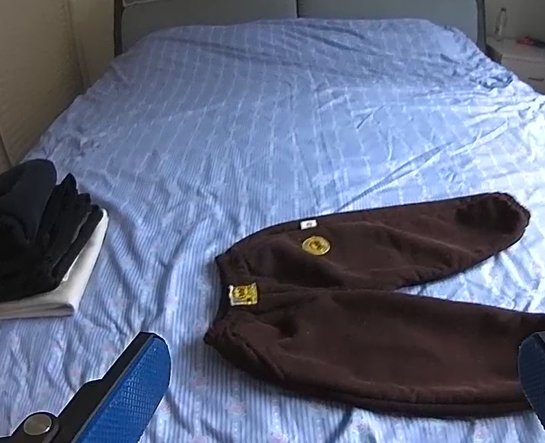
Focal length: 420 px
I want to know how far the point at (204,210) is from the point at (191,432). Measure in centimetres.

roughly 43.5 centimetres

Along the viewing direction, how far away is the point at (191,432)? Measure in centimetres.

roughly 48.5 centimetres

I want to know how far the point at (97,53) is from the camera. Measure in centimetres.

roughly 229.4 centimetres

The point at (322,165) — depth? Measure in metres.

roughly 0.902 metres

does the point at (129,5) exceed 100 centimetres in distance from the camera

yes

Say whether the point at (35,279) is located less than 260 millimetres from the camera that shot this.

no

